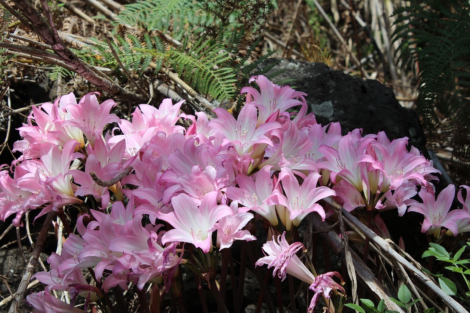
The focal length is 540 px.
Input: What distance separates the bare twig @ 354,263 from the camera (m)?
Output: 0.71 m
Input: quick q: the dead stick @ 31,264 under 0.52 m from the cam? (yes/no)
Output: no
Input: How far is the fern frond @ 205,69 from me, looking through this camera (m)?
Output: 0.98 m
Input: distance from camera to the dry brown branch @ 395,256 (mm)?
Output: 668 mm
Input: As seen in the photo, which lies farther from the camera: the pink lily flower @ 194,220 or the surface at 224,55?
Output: the surface at 224,55
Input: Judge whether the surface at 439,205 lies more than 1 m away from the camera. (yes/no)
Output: no
